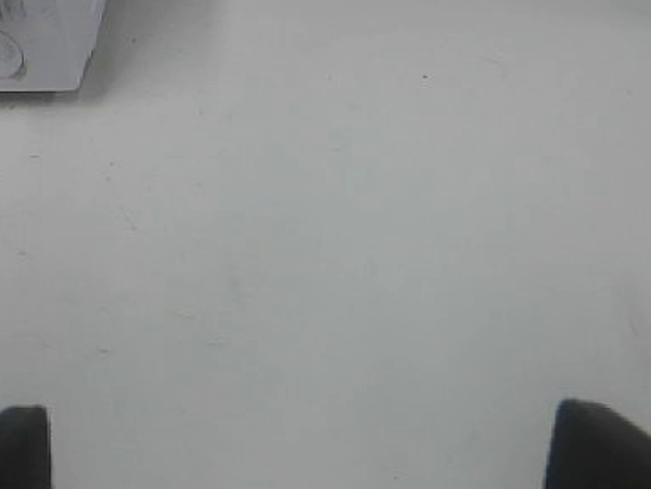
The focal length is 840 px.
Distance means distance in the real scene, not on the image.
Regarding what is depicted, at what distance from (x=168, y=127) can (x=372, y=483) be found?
258 millimetres

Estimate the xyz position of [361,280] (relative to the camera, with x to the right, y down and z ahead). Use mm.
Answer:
(19, 19, 446)

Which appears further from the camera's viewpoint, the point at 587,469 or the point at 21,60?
the point at 21,60

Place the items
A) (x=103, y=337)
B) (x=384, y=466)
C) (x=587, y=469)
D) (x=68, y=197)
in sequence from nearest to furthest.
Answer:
(x=587, y=469) → (x=384, y=466) → (x=103, y=337) → (x=68, y=197)

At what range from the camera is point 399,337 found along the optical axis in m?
0.423

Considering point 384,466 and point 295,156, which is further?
point 295,156

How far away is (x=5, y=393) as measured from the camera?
0.400 meters

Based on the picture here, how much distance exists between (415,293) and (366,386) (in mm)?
62

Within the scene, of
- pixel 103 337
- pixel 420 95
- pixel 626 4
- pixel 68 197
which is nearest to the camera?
pixel 103 337

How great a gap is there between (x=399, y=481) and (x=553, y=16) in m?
0.370

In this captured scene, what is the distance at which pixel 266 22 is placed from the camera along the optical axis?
1.935 ft

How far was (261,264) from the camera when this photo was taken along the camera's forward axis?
45.2 cm

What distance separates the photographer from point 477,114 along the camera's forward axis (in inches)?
20.94

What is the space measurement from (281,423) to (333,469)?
3.3cm

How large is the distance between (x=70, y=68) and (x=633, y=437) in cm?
45.7

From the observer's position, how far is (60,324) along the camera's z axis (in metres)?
0.426

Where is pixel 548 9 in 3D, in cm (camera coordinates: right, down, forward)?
(15.7, -16.6, 60.5)

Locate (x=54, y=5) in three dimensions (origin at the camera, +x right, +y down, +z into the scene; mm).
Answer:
(-150, -132, 468)

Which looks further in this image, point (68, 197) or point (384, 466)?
point (68, 197)

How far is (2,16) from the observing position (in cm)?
47.0

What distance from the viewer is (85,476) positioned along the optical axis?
0.374 m

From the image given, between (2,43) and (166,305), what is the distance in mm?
187

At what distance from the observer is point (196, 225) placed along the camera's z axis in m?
0.469
